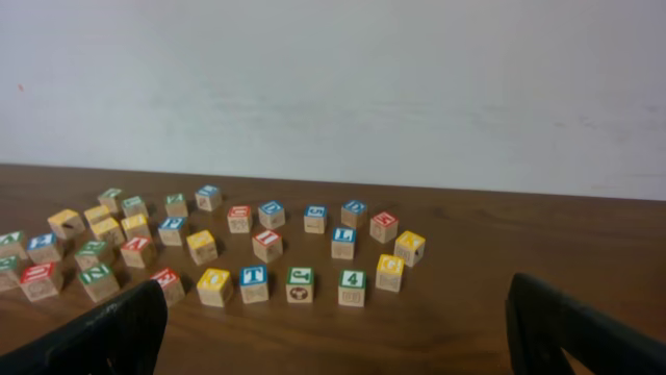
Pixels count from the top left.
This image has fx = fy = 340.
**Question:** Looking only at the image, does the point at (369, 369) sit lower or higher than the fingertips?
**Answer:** lower

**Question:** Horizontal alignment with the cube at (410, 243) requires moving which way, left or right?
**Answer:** right

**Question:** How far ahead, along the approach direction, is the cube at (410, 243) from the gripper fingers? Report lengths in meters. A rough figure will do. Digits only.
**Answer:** 0.31

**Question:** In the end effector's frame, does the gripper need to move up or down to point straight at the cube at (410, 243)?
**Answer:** down

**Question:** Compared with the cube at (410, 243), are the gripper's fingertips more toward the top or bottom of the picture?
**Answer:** bottom

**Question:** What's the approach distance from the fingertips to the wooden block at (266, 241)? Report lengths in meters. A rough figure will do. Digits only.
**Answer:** 0.31

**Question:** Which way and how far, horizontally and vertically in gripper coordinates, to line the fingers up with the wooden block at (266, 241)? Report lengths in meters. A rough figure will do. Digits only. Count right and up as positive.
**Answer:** (-0.09, -0.19)

